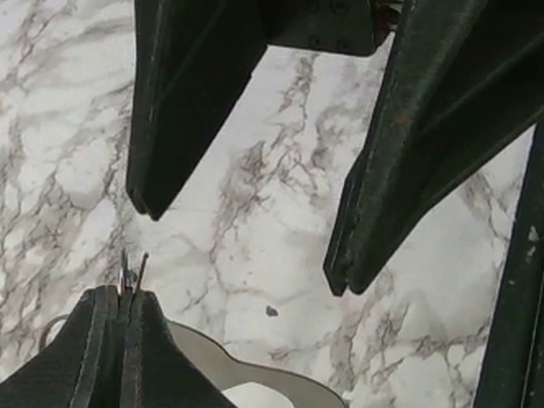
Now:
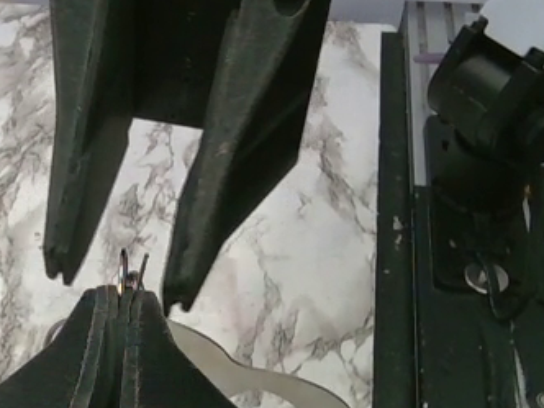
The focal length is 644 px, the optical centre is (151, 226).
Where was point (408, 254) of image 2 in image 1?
[539, 270]
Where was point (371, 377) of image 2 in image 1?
[475, 388]
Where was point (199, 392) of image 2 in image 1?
on the gripper
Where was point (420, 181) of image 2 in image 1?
out of view
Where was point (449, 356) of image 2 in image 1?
out of view
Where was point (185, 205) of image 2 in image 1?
moved
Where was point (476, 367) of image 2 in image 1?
out of view
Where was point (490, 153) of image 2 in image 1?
out of view
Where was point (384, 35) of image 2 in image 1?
out of view
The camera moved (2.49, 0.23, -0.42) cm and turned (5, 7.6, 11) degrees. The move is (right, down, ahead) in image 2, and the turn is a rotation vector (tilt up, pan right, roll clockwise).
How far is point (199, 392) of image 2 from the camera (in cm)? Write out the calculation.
Match in image 1: it moves with the camera, so can't triangulate
Depth ~ 8.7 cm
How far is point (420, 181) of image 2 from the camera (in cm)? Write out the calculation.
Match in image 1: out of view, so can't triangulate
Depth ~ 54.7 cm
